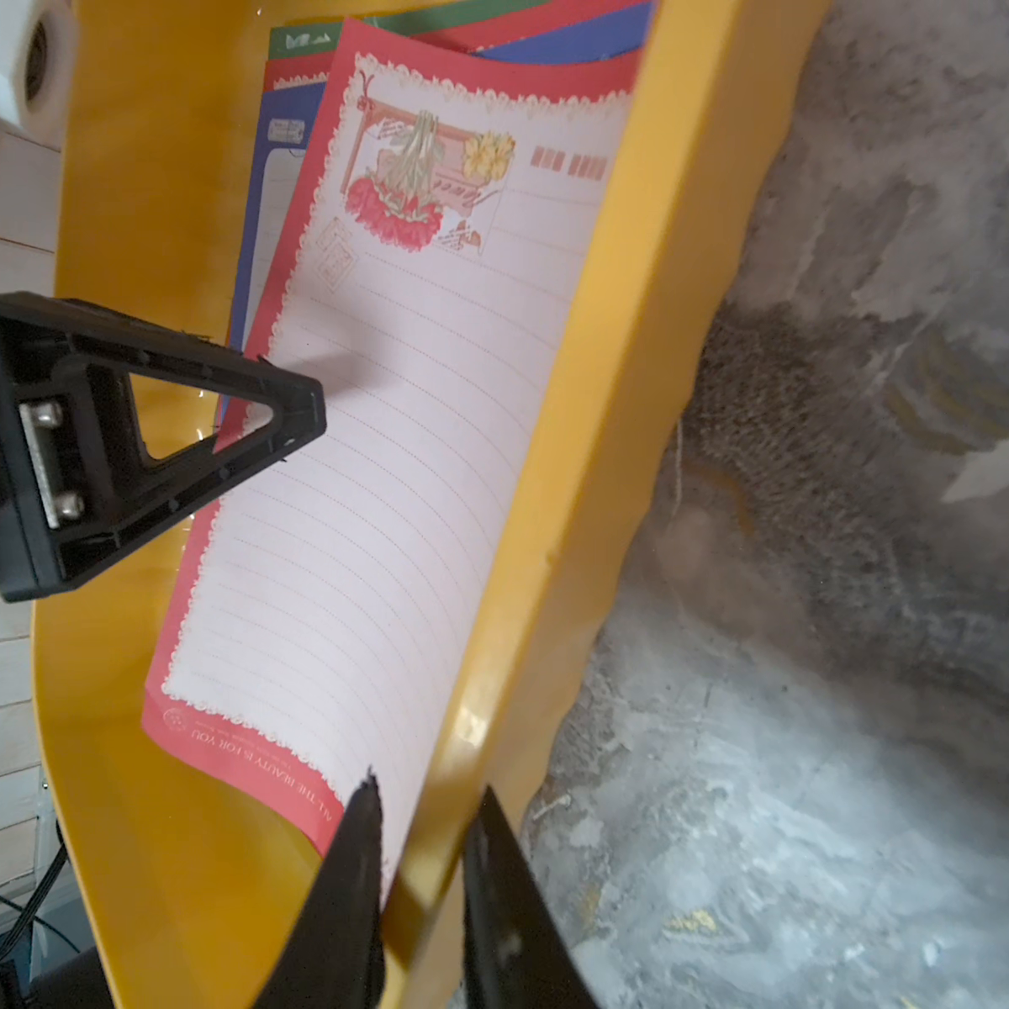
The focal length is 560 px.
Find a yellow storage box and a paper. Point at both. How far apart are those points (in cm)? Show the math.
Yellow storage box: at (198, 867), depth ≈ 22.1 cm
Paper: at (455, 170), depth ≈ 15.8 cm
Gap across the image ≈ 24.1 cm
Depth gap = 22.1 - 15.8 = 6.3 cm
Distance = √(gap across the image² + depth gap²) = √(24.1² + 6.3²) = 24.9 cm
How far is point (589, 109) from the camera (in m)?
0.13
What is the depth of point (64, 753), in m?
0.26
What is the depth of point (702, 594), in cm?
12.2
